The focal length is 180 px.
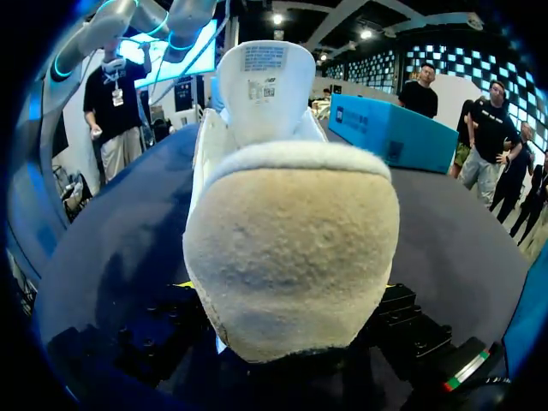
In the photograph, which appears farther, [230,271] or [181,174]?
[181,174]

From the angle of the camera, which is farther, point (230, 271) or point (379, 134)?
point (379, 134)

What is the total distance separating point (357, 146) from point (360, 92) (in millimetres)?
5676

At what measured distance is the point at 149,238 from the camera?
0.160 m

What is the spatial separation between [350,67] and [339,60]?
50.0 cm

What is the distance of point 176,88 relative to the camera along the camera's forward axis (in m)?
3.300

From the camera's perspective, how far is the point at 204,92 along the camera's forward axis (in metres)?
3.416

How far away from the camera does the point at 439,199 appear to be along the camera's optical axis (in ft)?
0.840

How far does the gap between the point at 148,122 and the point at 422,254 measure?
345.9 cm

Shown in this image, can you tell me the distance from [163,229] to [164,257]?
0.147 ft

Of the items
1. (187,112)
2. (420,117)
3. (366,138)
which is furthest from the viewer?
(187,112)

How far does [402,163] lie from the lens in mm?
350

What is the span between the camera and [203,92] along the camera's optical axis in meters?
3.342

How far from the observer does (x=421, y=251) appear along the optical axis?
15.9 cm

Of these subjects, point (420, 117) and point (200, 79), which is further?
point (200, 79)

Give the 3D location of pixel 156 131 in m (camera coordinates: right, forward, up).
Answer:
(-2.427, 2.501, 1.486)

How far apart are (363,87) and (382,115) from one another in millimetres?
5780

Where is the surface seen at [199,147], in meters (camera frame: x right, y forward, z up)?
(-0.048, 0.088, 0.035)

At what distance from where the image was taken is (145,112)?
1976 mm

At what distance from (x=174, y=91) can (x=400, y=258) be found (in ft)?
17.764

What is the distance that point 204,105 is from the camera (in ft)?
11.565

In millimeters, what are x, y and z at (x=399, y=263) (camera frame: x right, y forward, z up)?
(114, 149, -53)

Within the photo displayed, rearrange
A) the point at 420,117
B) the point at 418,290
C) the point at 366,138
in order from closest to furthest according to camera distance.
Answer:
the point at 418,290 < the point at 420,117 < the point at 366,138
